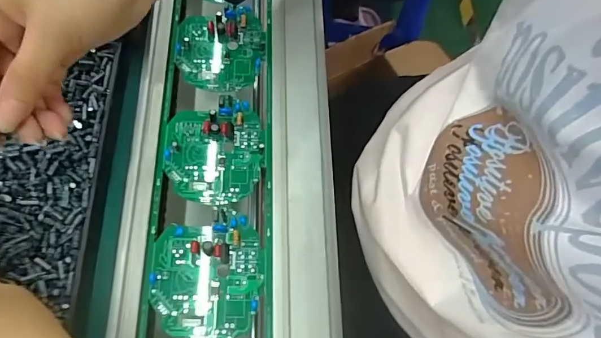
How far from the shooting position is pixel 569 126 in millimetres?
232

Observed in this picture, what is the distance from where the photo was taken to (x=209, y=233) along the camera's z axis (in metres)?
0.308

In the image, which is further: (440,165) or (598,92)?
(440,165)

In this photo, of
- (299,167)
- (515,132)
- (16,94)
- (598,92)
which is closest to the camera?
(16,94)

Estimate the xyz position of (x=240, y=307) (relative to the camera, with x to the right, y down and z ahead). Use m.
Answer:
(-0.045, 0.102, 0.292)

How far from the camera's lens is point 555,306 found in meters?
0.248

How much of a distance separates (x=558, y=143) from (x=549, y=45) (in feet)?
0.186

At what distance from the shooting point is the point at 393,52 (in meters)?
1.140

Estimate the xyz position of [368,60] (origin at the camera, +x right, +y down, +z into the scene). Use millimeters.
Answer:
(176, -289, 1087)

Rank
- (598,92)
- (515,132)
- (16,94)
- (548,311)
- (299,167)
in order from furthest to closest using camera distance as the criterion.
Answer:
(299,167) → (515,132) → (548,311) → (598,92) → (16,94)

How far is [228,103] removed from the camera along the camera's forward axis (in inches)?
13.71

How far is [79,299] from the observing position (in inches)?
9.93

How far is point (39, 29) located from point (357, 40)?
87.0cm

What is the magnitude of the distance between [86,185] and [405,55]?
3.415 ft

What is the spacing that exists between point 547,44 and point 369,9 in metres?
1.165

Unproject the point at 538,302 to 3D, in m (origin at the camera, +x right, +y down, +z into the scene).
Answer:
(0.141, 0.080, 0.259)

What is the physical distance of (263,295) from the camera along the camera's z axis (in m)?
0.299

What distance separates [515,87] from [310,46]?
180 mm

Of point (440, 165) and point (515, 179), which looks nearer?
point (515, 179)

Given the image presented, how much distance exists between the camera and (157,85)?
335mm

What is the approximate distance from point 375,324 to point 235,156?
30.8 cm

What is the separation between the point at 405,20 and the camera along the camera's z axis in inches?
43.38

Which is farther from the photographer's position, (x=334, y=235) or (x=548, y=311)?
(x=334, y=235)
